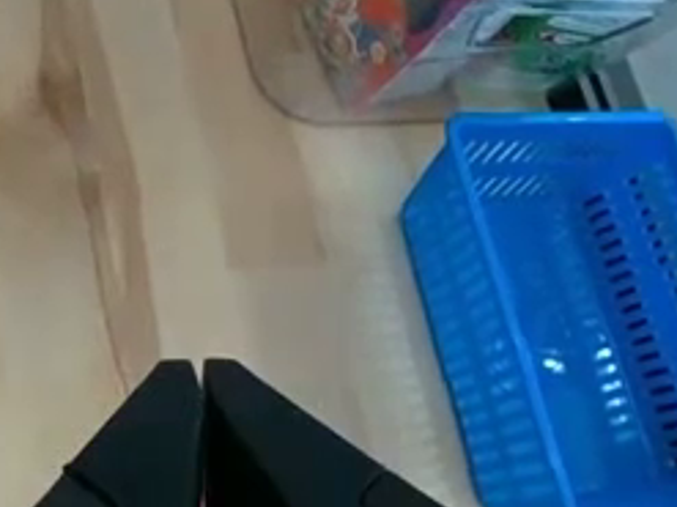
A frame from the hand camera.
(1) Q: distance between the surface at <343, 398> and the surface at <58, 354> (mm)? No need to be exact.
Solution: I get 110 millimeters.
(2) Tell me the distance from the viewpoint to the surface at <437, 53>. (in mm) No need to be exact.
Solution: It's 359 millimeters away.
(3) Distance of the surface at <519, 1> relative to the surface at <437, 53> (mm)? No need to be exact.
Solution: Roughly 35 millimeters.
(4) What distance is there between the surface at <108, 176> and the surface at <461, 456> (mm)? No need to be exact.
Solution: My estimate is 172 millimeters.
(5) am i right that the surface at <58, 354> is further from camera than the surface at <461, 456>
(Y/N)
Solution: N
